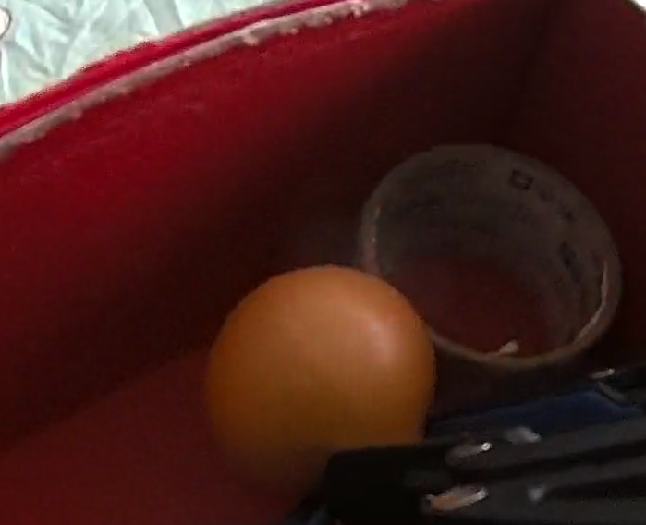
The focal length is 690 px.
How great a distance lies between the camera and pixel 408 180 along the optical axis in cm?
23.0

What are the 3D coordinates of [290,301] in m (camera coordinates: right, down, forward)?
(-0.007, 0.009, 0.156)

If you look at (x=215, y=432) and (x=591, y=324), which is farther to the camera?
(x=591, y=324)

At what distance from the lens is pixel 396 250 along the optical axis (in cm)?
25.7

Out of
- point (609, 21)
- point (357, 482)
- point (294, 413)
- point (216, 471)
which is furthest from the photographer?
point (216, 471)

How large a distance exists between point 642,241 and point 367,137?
0.308 ft

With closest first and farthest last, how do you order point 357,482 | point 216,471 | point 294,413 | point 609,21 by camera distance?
point 357,482
point 294,413
point 609,21
point 216,471

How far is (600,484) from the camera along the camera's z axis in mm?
72

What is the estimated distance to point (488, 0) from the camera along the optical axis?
181 millimetres

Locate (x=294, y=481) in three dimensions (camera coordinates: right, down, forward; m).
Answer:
(-0.008, 0.050, 0.154)

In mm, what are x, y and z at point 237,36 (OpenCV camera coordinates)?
(-21, -51, 151)

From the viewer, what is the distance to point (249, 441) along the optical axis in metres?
0.154

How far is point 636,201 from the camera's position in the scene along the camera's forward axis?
0.201 metres

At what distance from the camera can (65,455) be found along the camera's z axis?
231mm

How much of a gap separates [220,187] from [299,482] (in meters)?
0.084

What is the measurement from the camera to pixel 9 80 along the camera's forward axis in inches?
13.39

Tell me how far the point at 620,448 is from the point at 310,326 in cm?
8.3

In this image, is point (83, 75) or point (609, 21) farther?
point (609, 21)

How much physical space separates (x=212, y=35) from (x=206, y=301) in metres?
0.102

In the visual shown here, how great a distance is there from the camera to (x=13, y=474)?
0.740 feet

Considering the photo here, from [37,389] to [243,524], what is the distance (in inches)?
3.25
